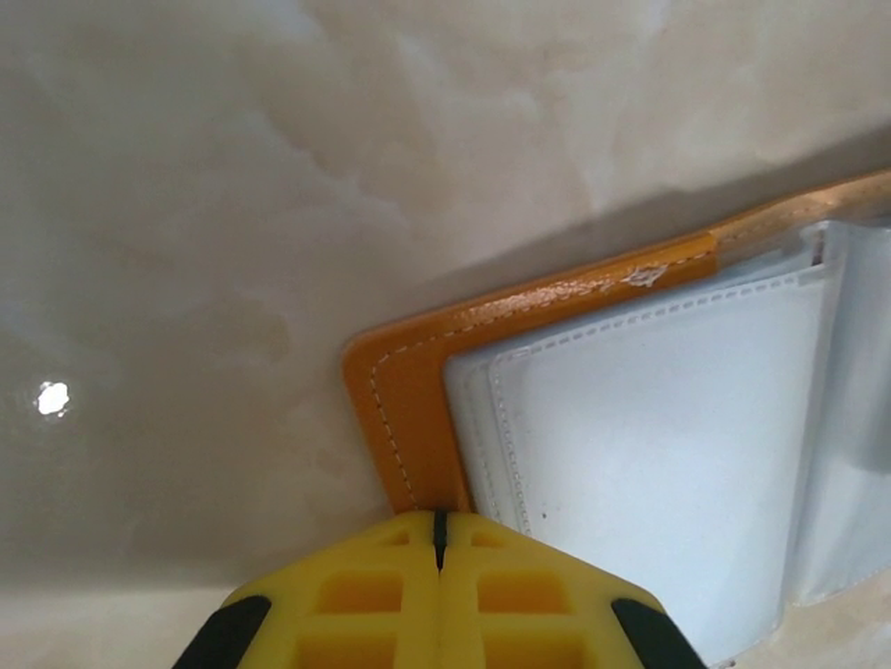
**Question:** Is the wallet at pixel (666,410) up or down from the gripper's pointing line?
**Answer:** Up.

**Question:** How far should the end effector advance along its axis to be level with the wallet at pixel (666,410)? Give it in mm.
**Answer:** 7 millimeters.

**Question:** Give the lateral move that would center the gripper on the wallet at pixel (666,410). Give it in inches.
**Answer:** Right: 1.5 inches.

